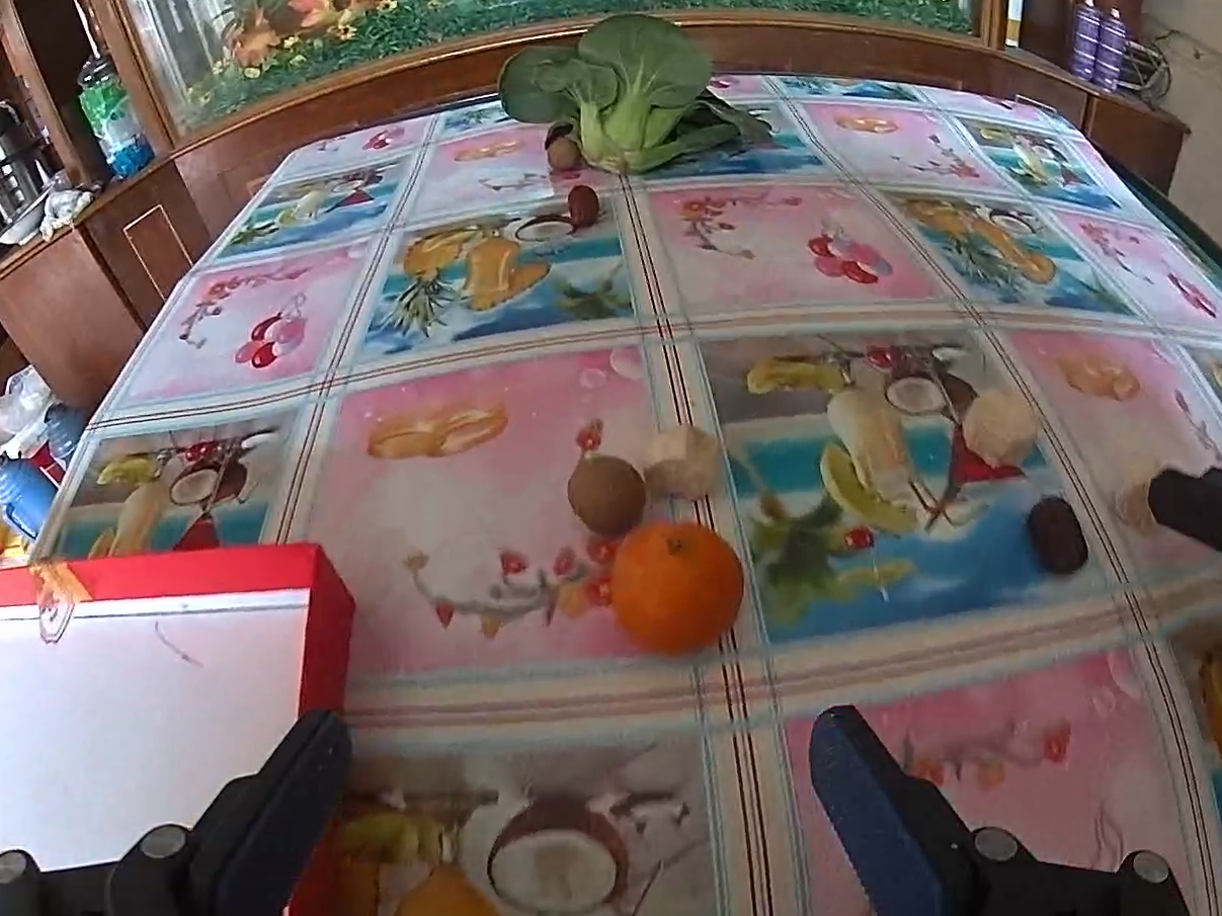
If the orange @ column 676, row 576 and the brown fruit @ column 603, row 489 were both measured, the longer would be the orange.
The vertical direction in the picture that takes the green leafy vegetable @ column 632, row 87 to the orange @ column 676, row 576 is down.
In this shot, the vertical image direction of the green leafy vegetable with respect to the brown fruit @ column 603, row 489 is up.
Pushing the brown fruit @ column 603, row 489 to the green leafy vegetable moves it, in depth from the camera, farther
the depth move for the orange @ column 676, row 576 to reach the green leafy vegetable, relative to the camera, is farther
